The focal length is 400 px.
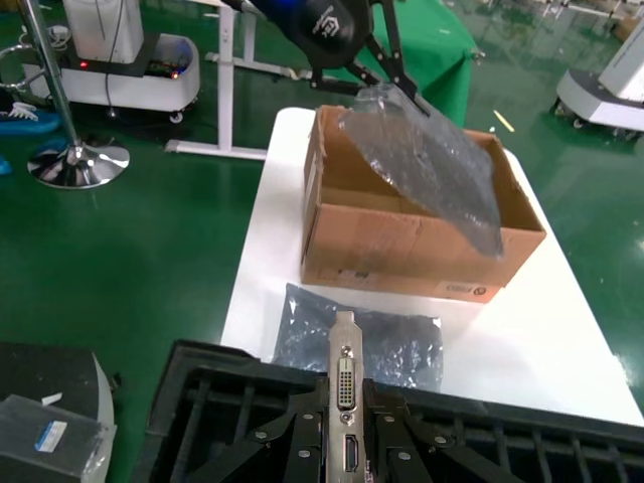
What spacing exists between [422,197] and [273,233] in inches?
14.67

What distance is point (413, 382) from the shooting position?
0.51m

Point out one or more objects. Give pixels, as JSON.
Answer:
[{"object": "bracket", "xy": [344, 377]}]

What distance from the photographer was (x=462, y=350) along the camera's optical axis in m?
0.58

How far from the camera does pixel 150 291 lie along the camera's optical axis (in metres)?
1.34

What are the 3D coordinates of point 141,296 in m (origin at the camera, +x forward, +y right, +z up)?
(1.327, -0.618, -0.177)

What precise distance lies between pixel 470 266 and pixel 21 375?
943 millimetres

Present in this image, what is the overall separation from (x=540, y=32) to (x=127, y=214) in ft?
15.99

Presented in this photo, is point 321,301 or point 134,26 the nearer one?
point 321,301

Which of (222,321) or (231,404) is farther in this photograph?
(222,321)

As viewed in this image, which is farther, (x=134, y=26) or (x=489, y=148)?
(x=134, y=26)

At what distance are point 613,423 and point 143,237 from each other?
1.48 meters

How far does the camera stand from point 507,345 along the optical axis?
0.59 metres

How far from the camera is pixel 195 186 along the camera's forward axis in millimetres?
1719

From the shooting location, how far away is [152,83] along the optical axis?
5.740 ft

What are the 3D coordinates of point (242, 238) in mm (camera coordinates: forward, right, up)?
(1574, -327, 20)

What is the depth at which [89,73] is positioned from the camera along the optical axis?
5.526ft

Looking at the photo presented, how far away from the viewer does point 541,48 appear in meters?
4.02
